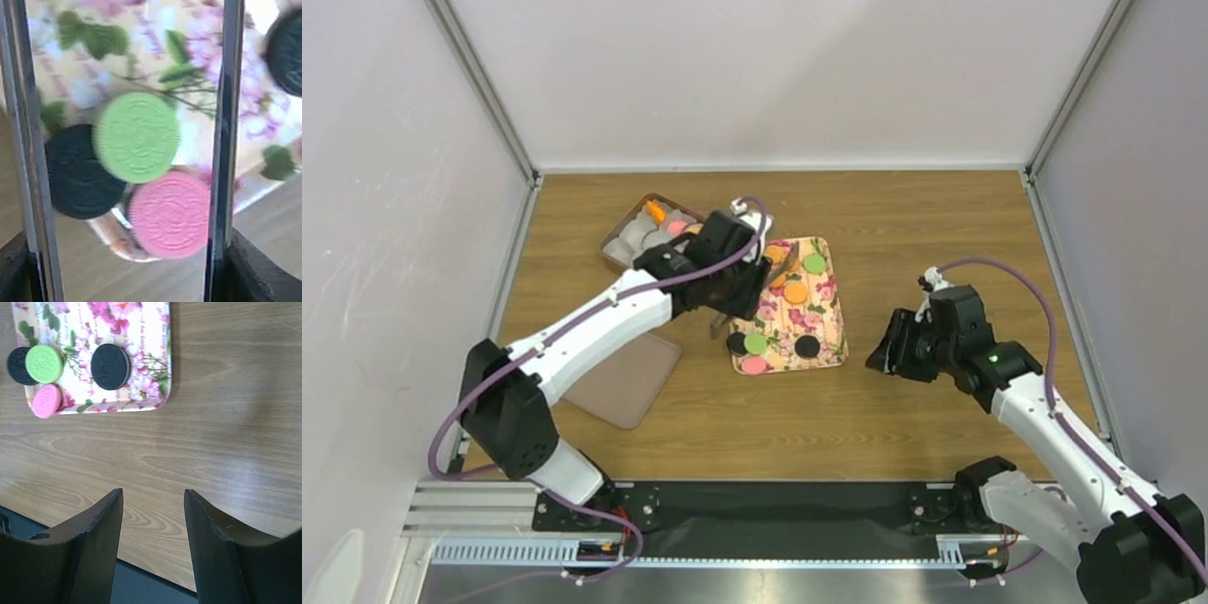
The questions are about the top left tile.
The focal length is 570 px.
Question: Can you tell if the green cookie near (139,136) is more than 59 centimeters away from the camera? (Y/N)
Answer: N

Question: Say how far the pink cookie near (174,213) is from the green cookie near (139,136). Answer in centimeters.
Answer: 4.3 centimeters

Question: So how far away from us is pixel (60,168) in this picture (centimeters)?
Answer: 26.6 centimeters

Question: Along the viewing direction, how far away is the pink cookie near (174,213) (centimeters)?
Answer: 28.5 centimeters

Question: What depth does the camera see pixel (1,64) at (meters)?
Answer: 0.163 meters

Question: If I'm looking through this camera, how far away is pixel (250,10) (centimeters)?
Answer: 28.4 centimeters

